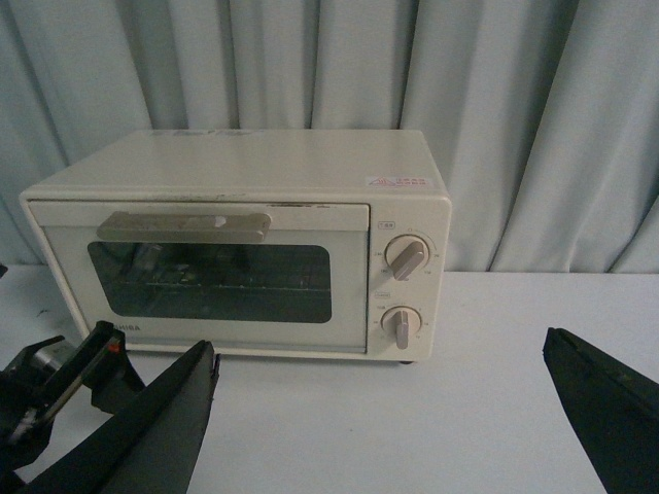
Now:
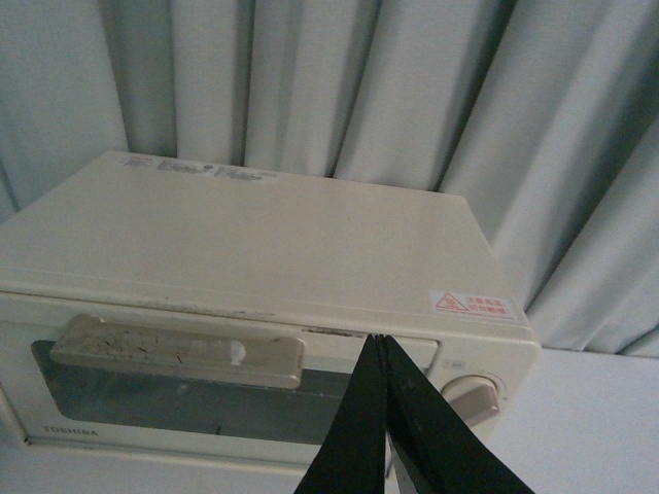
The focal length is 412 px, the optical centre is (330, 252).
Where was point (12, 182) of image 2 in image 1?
[71, 163]
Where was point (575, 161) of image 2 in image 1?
[510, 86]
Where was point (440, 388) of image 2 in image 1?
[382, 250]
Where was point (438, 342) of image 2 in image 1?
[368, 205]
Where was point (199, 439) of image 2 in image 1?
[213, 328]
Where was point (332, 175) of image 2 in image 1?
[310, 126]
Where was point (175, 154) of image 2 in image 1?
[187, 127]
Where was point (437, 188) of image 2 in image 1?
[398, 127]
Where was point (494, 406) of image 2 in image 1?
[421, 252]
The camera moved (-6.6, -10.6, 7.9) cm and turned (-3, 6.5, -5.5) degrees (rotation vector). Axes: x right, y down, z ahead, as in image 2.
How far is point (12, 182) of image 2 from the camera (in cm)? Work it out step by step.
Same point in image 1: (71, 163)
Lens distortion: small
With the camera's turn undone = (71, 163) rotated by (3, -6.5, 5.5) degrees = (8, 102)
Disparity in y = 102 - 182 = -80 px
Pixels from centre = 102 - 252 = -150 px
Depth = (focal length * move down - pixels from centre * move ahead) / disparity = (412 * (-10.6) - (-150) * 7.9) / (-80) = (-4367.2 - (-1185)) / (-80) = -3182.2 / (-80) = 39.8 cm
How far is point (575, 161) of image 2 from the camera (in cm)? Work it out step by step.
Same point in image 1: (510, 86)
Lens distortion: small
With the camera's turn undone = (510, 86) rotated by (3, -6.5, 5.5) degrees = (475, 84)
Disparity in x = 475 - 575 = -100 px
Pixels from centre = 475 - 330 = 145 px
Depth = (focal length * move right - pixels from centre * move ahead) / disparity = (412 * (-6.6) - 145 * 7.9) / (-100) = (-2719.2 - 1145.5) / (-100) = -3864.7 / (-100) = 38.6 cm
